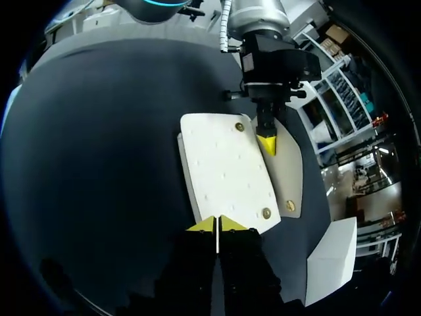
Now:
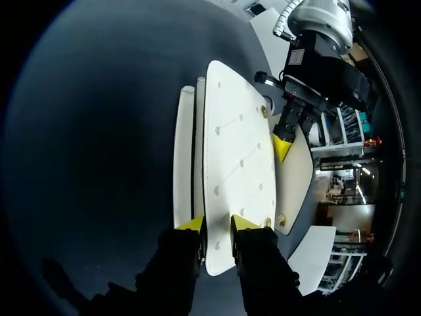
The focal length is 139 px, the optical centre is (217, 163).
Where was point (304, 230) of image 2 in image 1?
[325, 226]
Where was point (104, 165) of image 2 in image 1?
[131, 189]
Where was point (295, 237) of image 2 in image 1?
[313, 236]
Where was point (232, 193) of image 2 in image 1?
[214, 196]
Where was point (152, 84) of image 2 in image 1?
[153, 133]
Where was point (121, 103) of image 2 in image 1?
[136, 149]
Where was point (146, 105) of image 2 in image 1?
[152, 148]
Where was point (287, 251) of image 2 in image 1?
[305, 250]
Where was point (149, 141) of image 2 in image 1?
[158, 171]
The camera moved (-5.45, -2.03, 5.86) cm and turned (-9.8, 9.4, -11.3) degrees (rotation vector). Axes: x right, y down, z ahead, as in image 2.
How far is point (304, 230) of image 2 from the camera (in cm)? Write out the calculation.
Same point in image 1: (325, 226)
Lens distortion: too large to triangulate
Estimated depth: about 45.4 cm
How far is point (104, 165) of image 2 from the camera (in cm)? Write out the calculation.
Same point in image 1: (131, 189)
Lens distortion: too large to triangulate
Estimated depth: about 9.6 cm
